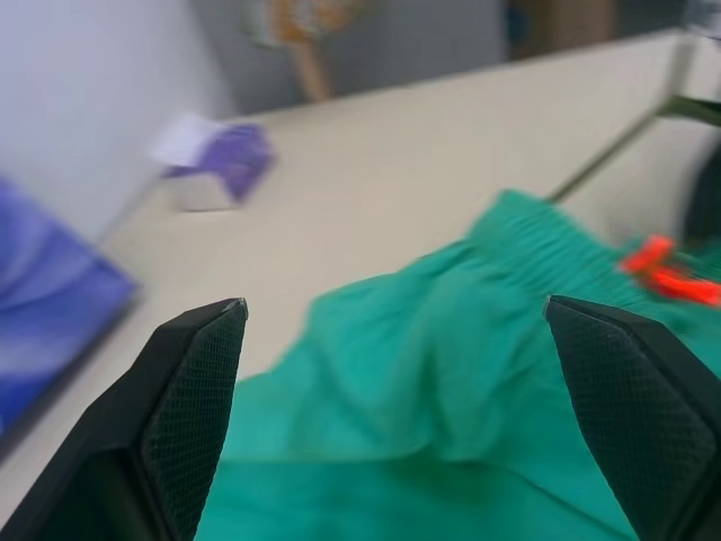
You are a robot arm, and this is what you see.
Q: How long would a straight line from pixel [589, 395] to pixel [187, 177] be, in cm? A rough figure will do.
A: Roughly 60 cm
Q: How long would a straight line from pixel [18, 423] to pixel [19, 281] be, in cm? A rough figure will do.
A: Roughly 13 cm
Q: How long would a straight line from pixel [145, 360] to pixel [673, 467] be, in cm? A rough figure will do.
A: Roughly 8 cm
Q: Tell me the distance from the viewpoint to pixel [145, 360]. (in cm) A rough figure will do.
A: Roughly 7 cm
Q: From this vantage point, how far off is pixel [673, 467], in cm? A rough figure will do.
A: Roughly 6 cm
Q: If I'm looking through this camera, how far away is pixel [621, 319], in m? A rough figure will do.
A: Roughly 0.08 m
